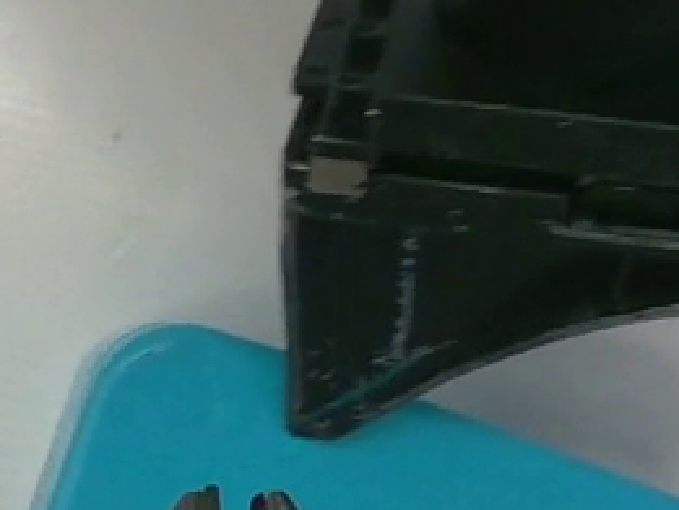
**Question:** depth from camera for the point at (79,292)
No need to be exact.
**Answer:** 313 mm.

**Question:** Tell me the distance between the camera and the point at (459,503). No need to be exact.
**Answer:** 270 mm.

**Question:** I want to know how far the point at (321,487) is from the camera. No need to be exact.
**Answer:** 261 mm.

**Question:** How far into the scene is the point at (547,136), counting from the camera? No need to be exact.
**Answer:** 182 mm.

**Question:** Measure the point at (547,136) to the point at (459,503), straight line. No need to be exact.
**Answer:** 118 mm.

